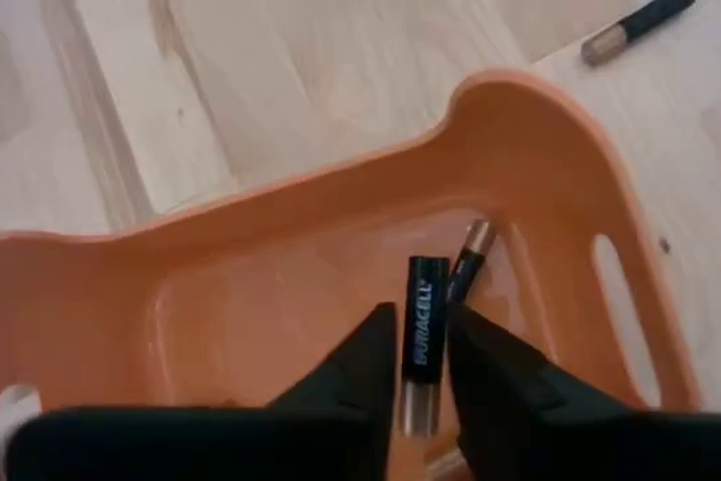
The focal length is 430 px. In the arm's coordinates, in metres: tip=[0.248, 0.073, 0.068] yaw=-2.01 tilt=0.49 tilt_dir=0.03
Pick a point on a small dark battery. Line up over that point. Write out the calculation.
Small dark battery: pixel (429, 267)
Going straight down, the gripper lands at: (425, 316)
Gap right in the image ≈ 0.002 m
Gap up in the image ≈ 0.012 m
Image right, in the arm's axes = (cos(yaw), sin(yaw)) = (cos(-2.01), sin(-2.01)) = (-0.425, -0.905)
Image up, in the arm's axes = (-sin(yaw), cos(yaw)) = (0.905, -0.425)
Move = gap right * image right + gap up * image up = 0.002 * (-0.425, -0.905) + 0.012 * (0.905, -0.425) = (0.010, -0.007) m
Target = tip + move = (0.248, 0.073) + (0.010, -0.007) = (0.258, 0.066) m
Distance to move = sqrt(0.010^2 + (-0.007)^2) = 0.012 m
Lined up already (within 0.02 m)? 0.012 < 0.02, so yes
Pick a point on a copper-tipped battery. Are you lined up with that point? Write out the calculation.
Copper-tipped battery: pixel (608, 44)
Going straight down, the gripper lands at: (425, 316)
Gap right in the image ≈ 0.065 m
Gap up in the image ≈ 0.104 m
Image right, in the arm's axes = (cos(yaw), sin(yaw)) = (cos(-2.01), sin(-2.01)) = (-0.425, -0.905)
Image up, in the arm's axes = (-sin(yaw), cos(yaw)) = (0.905, -0.425)
Move = gap right * image right + gap up * image up = 0.065 * (-0.425, -0.905) + 0.104 * (0.905, -0.425) = (0.066, -0.103) m
Target = tip + move = (0.248, 0.073) + (0.066, -0.103) = (0.314, -0.030) m
Distance to move = sqrt(0.066^2 + (-0.103)^2) = 0.122 m
Lined up (within 0.02 m)? 0.122 >= 0.02, so no
